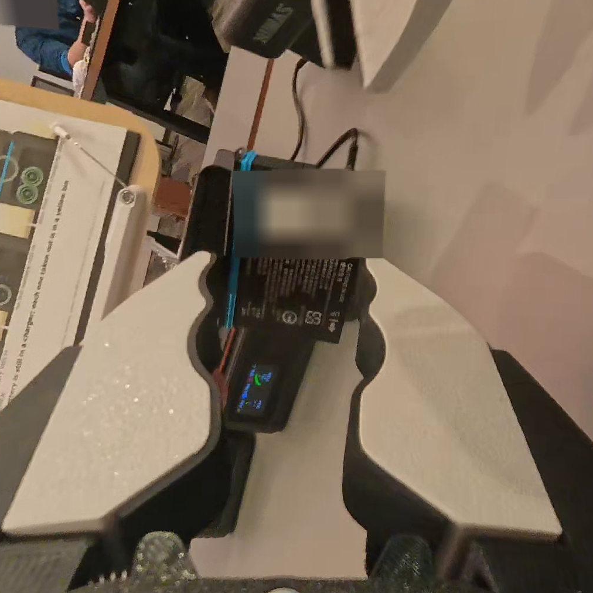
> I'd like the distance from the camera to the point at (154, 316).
Close to 0.099 metres.
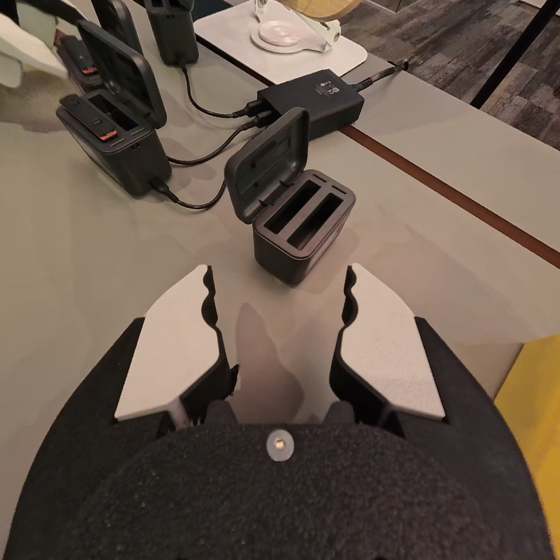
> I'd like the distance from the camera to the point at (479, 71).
Close to 1.658 metres.
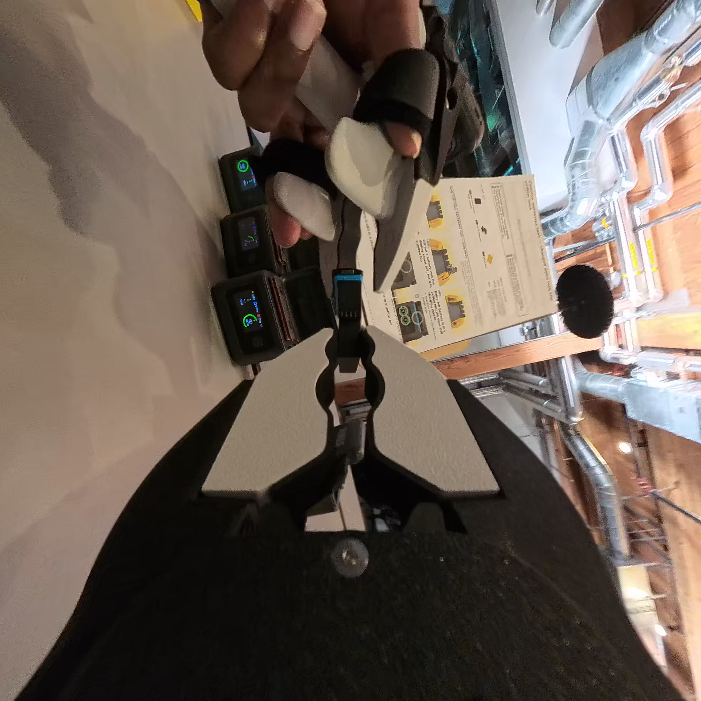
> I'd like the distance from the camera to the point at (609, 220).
Close to 2.711 metres.
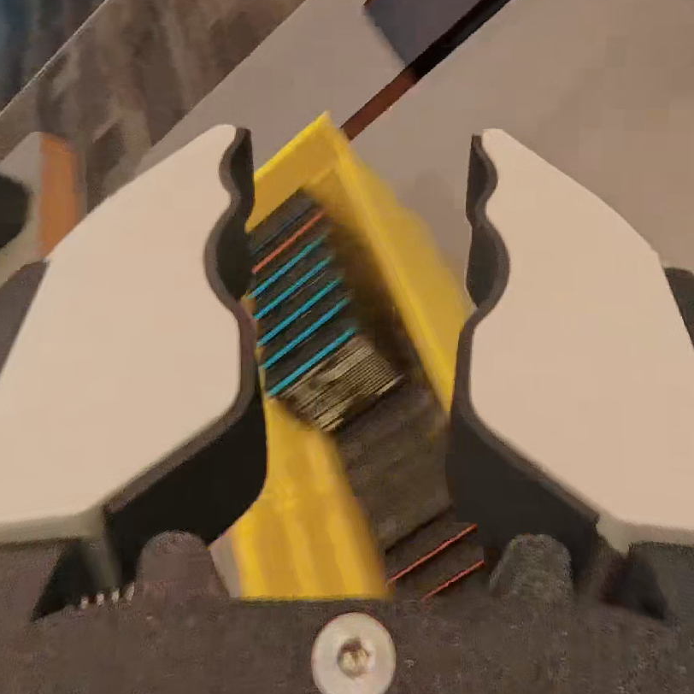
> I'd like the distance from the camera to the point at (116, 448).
Close to 0.073 metres.
